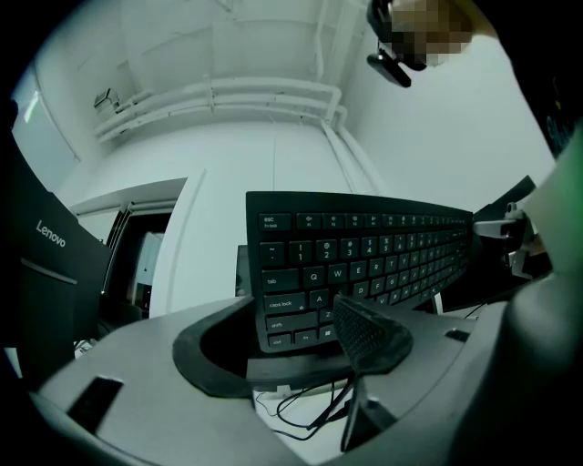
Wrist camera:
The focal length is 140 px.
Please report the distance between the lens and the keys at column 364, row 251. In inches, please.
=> 3.8 inches.
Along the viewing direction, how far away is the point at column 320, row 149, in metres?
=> 1.118 metres.
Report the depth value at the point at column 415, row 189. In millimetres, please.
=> 783 millimetres.
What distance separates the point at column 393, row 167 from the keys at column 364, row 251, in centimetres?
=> 130.1 centimetres.
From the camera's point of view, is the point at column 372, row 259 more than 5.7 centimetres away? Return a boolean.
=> True
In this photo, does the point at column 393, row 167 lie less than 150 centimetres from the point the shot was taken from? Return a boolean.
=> True
